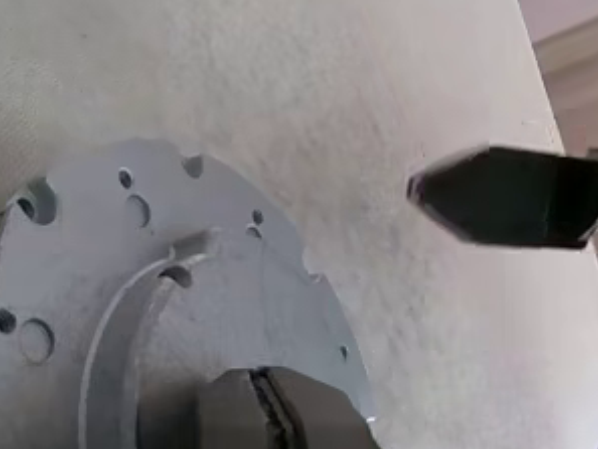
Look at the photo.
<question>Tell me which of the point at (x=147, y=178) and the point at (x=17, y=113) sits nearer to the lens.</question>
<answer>The point at (x=147, y=178).</answer>
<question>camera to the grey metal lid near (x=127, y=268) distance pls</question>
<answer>About 4.4 inches.</answer>
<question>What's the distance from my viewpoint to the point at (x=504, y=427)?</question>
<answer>About 14.0 inches.</answer>
